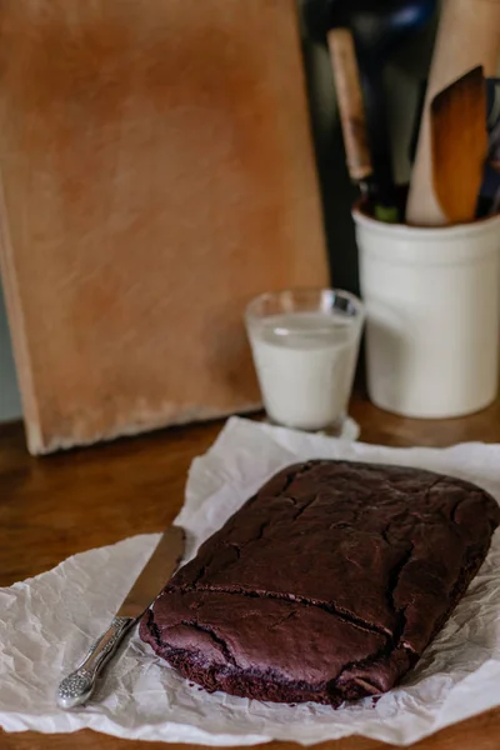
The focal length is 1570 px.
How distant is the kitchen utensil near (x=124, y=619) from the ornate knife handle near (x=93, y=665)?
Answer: About 49 mm
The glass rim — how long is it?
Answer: About 85 mm
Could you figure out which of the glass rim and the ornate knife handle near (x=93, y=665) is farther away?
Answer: The glass rim
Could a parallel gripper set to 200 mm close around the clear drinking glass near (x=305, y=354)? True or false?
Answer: True
